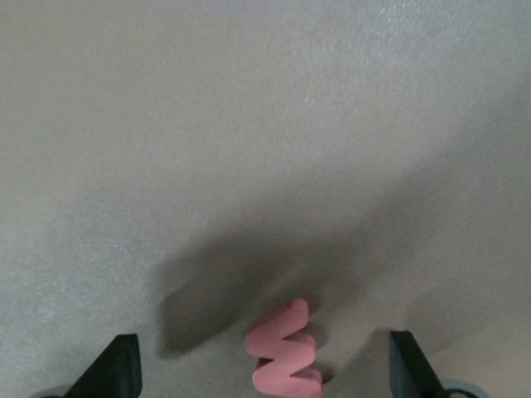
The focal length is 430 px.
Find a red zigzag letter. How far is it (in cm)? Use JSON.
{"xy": [285, 374], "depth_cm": 14.9}
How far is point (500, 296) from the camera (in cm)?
15.1
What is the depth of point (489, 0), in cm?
14.0
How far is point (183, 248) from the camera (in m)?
0.153
